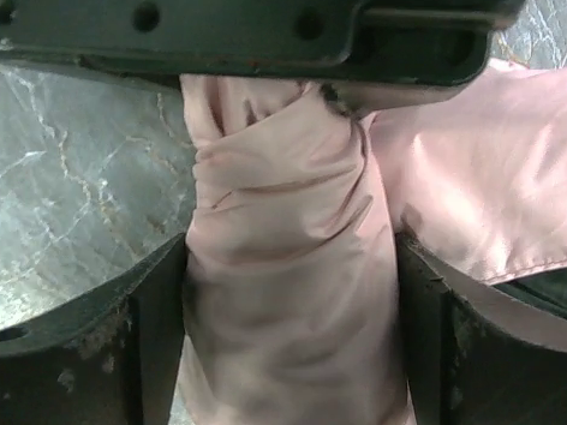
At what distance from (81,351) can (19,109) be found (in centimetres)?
8.9

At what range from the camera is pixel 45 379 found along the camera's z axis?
6.3 centimetres

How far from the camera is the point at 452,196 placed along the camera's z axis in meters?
0.147

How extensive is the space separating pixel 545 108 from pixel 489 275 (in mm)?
59

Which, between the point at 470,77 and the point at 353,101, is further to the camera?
the point at 353,101

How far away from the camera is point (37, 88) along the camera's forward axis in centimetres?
13.4

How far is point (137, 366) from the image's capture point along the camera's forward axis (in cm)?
9.9

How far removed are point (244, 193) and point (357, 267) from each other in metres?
0.034

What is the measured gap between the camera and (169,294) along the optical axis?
0.123 metres

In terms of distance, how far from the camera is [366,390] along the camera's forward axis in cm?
12.4

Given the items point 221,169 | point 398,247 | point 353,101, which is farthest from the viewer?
point 398,247

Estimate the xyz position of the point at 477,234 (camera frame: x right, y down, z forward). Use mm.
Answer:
(62, 7, 149)

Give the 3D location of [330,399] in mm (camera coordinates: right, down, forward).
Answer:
(12, 48, 124)

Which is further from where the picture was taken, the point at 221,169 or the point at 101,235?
the point at 101,235

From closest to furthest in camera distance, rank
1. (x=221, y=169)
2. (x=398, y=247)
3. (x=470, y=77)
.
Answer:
1. (x=470, y=77)
2. (x=221, y=169)
3. (x=398, y=247)

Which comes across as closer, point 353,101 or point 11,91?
point 353,101

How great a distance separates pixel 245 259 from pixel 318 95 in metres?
0.044

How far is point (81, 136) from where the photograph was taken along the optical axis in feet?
0.458

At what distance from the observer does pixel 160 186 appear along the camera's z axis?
0.493 feet

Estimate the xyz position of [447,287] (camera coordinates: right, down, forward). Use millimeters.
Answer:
(35, 16, 99)

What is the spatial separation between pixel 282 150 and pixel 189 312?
0.055 metres

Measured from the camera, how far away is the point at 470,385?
83 mm

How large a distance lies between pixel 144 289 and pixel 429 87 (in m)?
0.074
